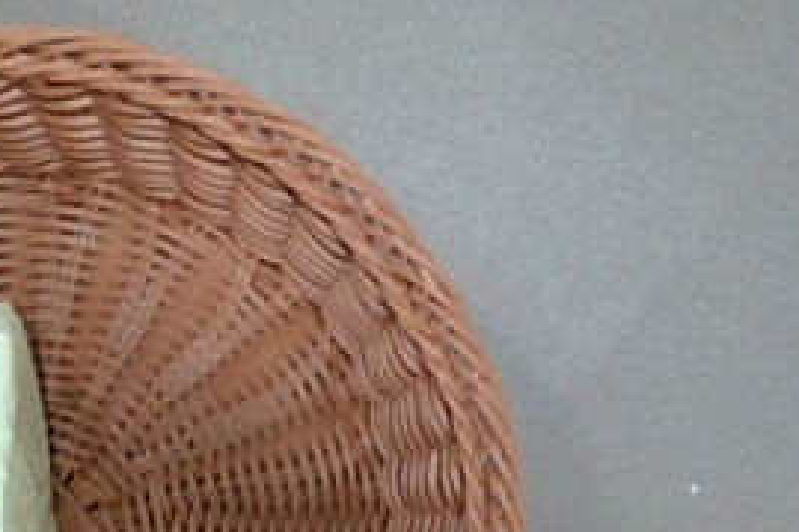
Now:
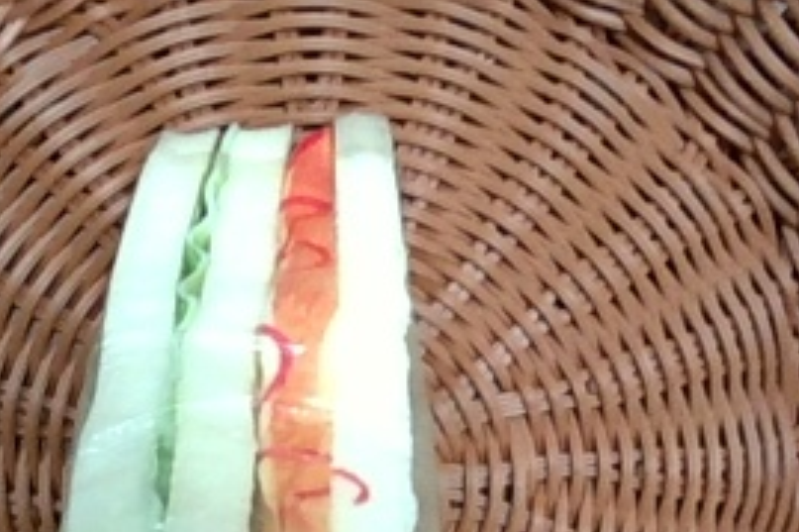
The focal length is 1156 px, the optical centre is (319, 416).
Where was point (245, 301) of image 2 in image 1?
out of view
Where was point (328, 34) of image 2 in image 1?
out of view
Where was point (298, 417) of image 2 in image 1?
out of view
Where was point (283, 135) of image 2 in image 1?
out of view
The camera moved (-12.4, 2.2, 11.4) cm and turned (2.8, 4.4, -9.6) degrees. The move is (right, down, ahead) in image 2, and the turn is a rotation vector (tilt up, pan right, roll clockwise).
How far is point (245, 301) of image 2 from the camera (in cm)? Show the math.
In image 1: out of view, so can't triangulate
Depth ≈ 19.1 cm
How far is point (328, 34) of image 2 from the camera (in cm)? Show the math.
In image 1: out of view, so can't triangulate
Depth ≈ 23.8 cm
